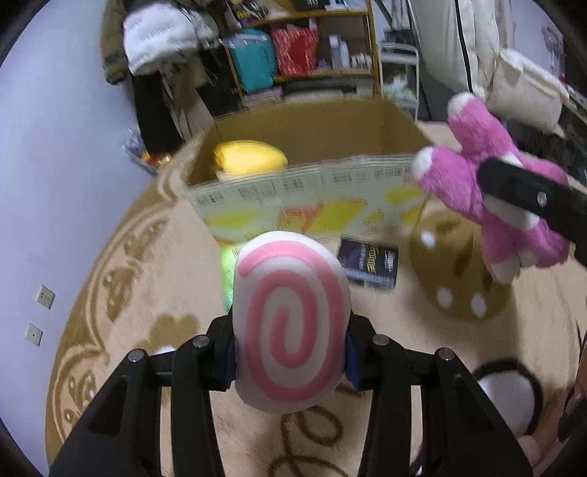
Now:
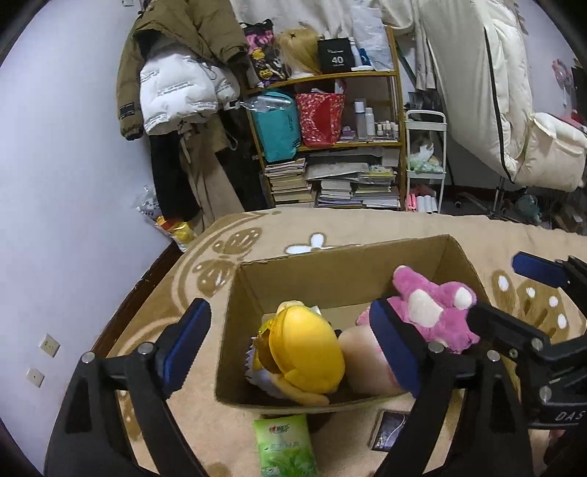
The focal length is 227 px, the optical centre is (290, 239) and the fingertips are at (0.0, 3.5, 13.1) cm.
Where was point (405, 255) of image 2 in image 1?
[353, 112]
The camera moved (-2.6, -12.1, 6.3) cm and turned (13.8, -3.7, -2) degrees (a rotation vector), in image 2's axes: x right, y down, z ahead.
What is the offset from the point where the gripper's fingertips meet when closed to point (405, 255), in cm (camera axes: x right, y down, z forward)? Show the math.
In image 1: (353, 112)
Lens distortion: too large to triangulate
Depth ≈ 23.0 cm
Right of the camera ≈ 12.9 cm
Down from the camera ≈ 1.8 cm
From the fingertips = (right, down, depth) - fingertips = (12.9, 1.8, 23.0) - (0.0, 3.5, 13.1) = (12.9, -1.7, 9.9) cm
Between the fingers? no
